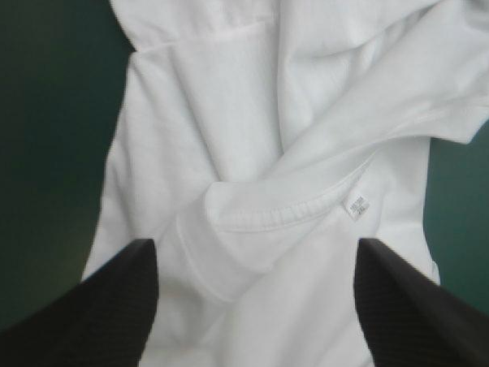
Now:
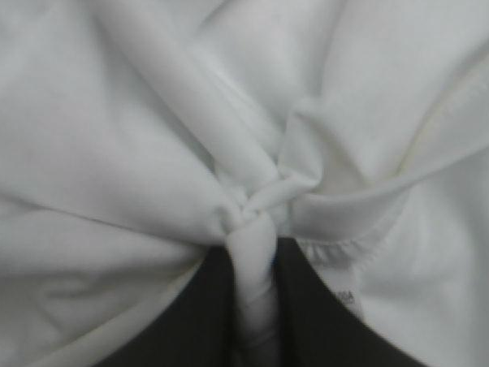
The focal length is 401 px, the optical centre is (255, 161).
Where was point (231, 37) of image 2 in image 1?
[420, 68]
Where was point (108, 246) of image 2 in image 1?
[353, 136]
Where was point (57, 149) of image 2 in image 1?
[343, 90]
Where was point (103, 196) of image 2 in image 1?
[356, 115]
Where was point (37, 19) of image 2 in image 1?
[345, 38]
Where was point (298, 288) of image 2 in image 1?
on the gripper
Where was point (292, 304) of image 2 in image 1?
on the gripper
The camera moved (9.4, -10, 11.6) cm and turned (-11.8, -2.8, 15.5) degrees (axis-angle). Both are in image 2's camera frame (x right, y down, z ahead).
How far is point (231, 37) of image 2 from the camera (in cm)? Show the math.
Same point in image 1: (420, 68)
Lens distortion: small
Corrected for the turn = (420, 68) rotated by (11.8, 2.8, -15.5) degrees = (412, -77)
Shift in x = 412 - 231 = 181 px
Pixels from centre = 412 - 255 = 157 px
Depth = (focal length * move right - pixels from centre * move ahead) / shift = (401 * 9.4 - 157 * 11.6) / 181 = (3769.4 - 1821.2) / 181 = 1948.2 / 181 = 10.8 cm
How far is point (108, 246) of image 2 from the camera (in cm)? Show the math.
Same point in image 1: (353, 136)
Lens distortion: small
Corrected for the turn = (353, 136) rotated by (11.8, 2.8, -15.5) degrees = (356, 21)
Shift in x = 356 - 108 = 248 px
Pixels from centre = 356 - 255 = 101 px
Depth = (focal length * move right - pixels from centre * move ahead) / shift = (401 * 9.4 - 101 * 11.6) / 248 = (3769.4 - 1171.6) / 248 = 2597.8 / 248 = 10.5 cm
